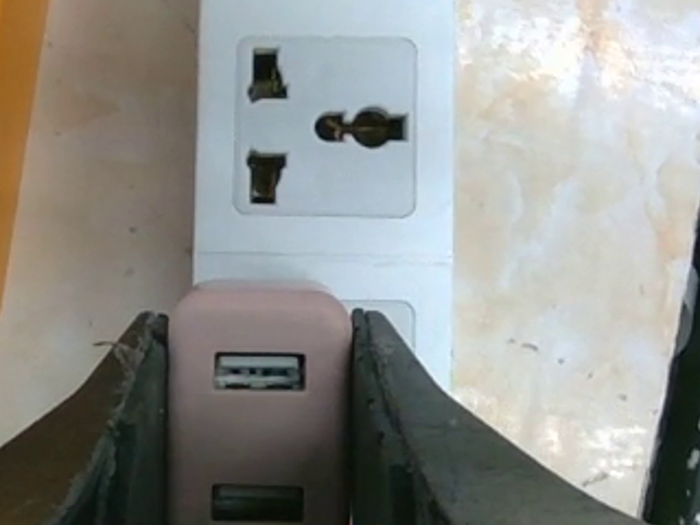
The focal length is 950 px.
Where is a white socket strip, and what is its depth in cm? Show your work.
Pixel: (327, 62)
Edge pixels: (200, 54), (456, 58)
Size in the image = √((456 − 200)² + (58 − 54)²) = 256 px
Real size ≈ 4.8 cm
Distance from the camera = focal length × real size / size in the image = 950 × 4.8 / 256 = 17.8 cm
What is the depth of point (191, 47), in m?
0.210
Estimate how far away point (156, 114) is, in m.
0.209
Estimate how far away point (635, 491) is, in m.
0.203
